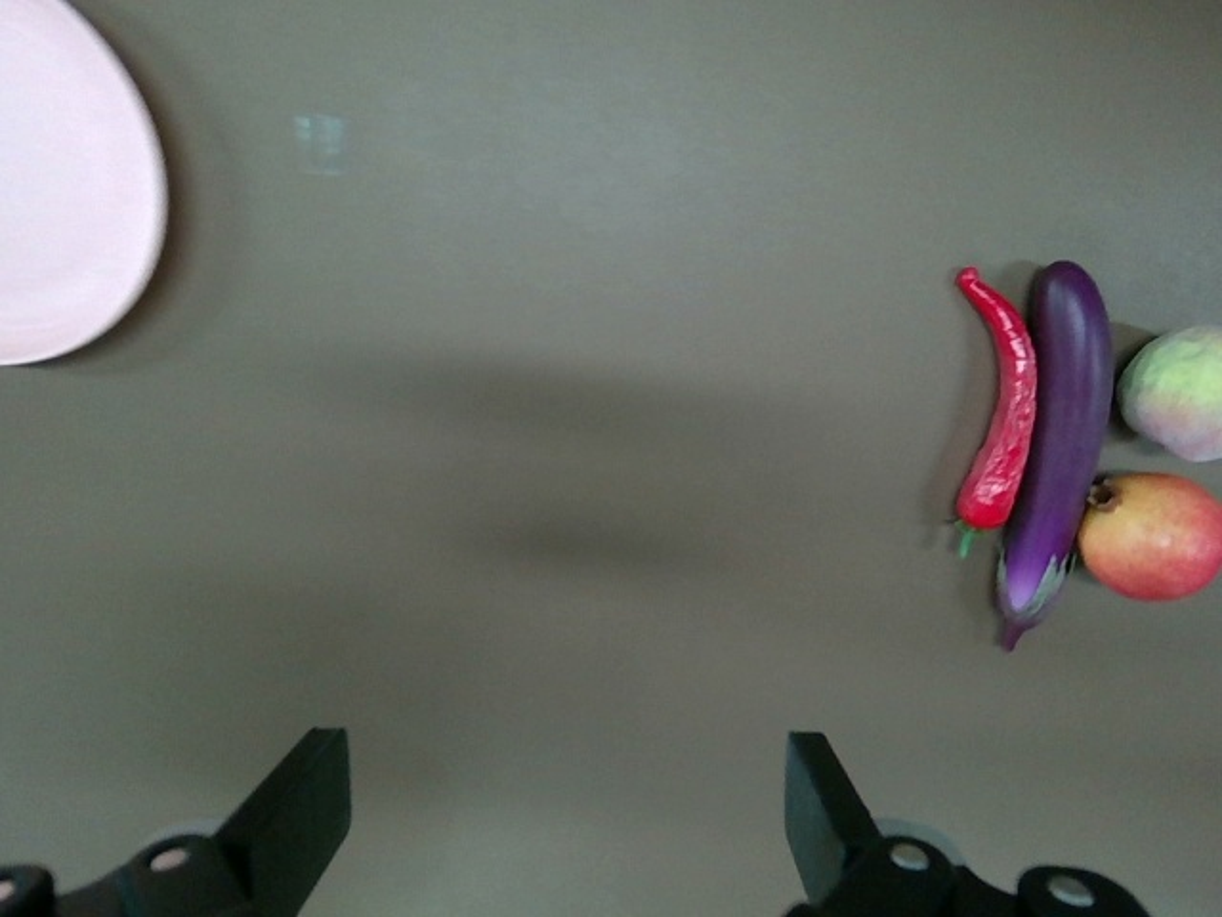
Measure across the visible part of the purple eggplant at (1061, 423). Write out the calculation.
Real size ≈ 22.4 cm
Endpoints: (1037, 623), (1081, 268)
Size in pixels = √((1081 - 1037)² + (623 - 268)²) = 358 px
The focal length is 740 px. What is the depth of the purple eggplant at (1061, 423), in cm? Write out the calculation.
Distance from the camera = focal length × real size / size in pixels = 740 × 22.4 / 358 = 46.3 cm
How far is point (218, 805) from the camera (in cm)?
49.8
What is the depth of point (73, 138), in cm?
38.0
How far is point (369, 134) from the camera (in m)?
0.40
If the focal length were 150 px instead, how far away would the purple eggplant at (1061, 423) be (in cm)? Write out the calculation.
Distance from the camera = focal length × real size / size in pixels = 150 × 22.4 / 358 = 9.4 cm
